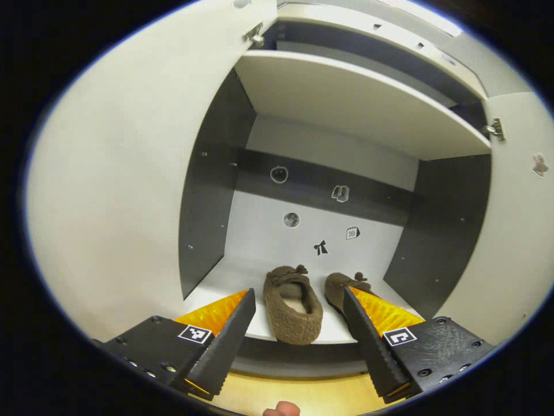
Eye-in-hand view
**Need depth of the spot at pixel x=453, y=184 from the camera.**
Around 26 centimeters.

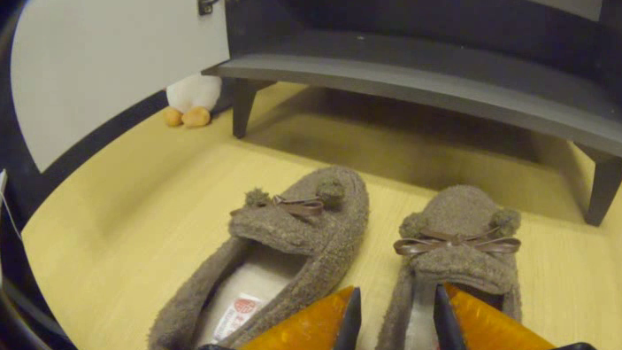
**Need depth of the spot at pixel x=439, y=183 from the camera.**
Around 27 centimeters.

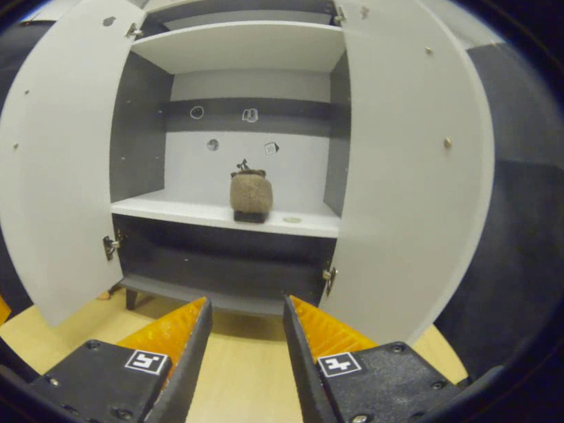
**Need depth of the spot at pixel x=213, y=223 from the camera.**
Around 35 centimeters.

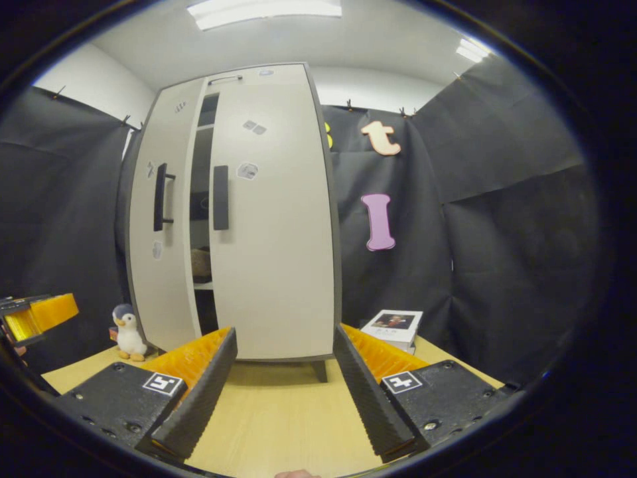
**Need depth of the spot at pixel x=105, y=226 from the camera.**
Around 53 centimeters.

